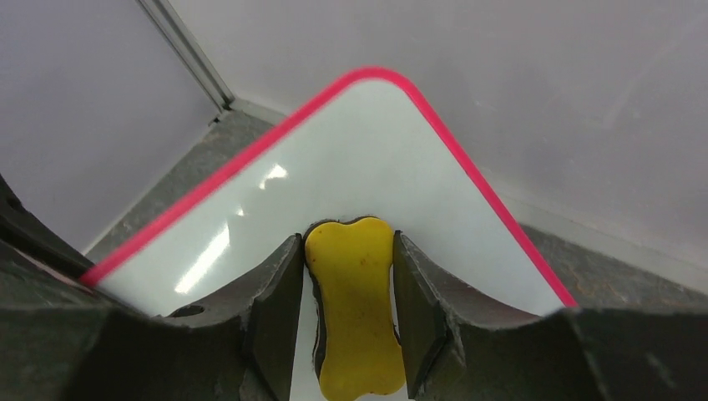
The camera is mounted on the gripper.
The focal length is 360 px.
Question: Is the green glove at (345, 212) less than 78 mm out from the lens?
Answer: I'd need a view that shows the green glove, and this one doesn't.

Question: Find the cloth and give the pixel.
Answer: I'd need a view that shows the cloth, and this one doesn't.

Question: Need to know the nearer one: the spot at pixel (154, 272) or the spot at pixel (521, 196). Reply in plain English.
Answer: From the camera's viewpoint, the closer of the spot at pixel (154, 272) and the spot at pixel (521, 196) is the spot at pixel (154, 272).

